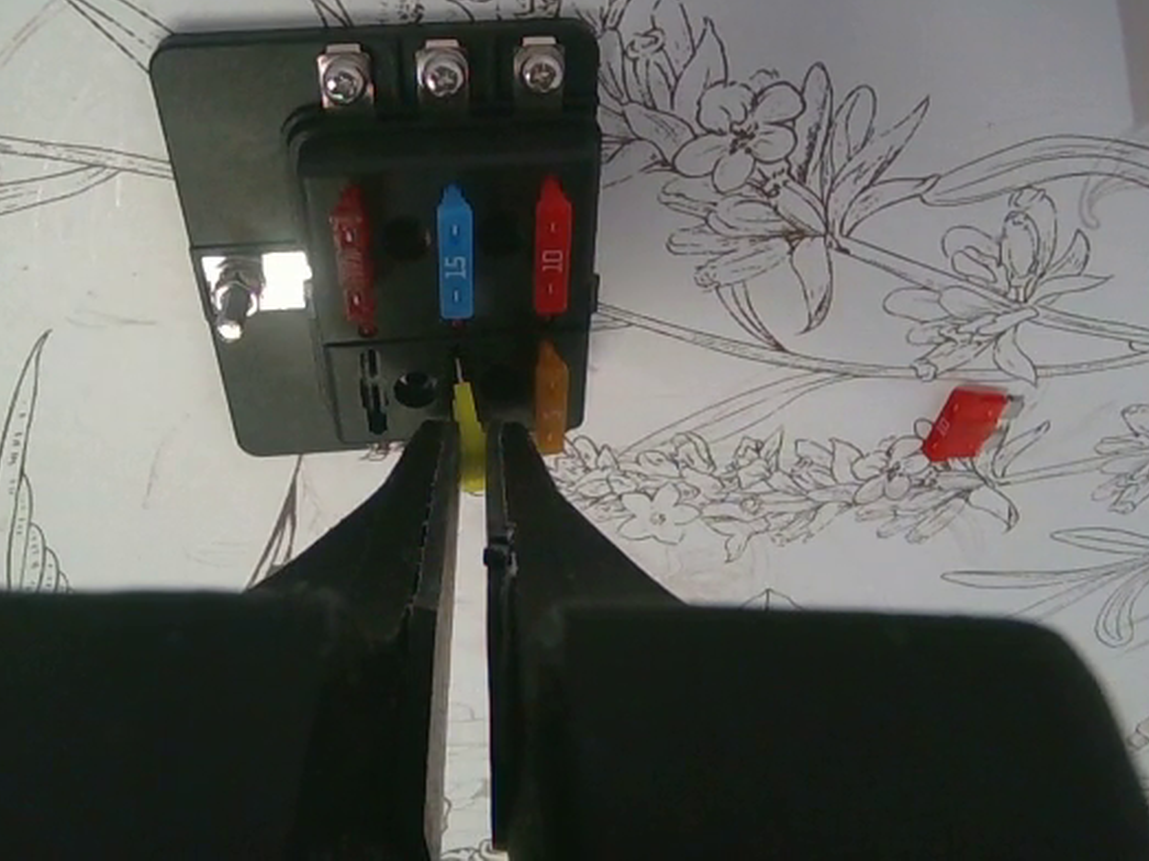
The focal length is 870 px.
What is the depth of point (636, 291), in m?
0.170
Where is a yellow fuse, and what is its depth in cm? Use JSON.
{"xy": [550, 378], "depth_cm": 15.1}
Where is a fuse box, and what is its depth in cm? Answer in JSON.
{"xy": [389, 181], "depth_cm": 13.2}
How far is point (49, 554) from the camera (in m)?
0.198
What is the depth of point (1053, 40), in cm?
14.8
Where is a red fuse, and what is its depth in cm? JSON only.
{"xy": [554, 211], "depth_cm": 13.2}
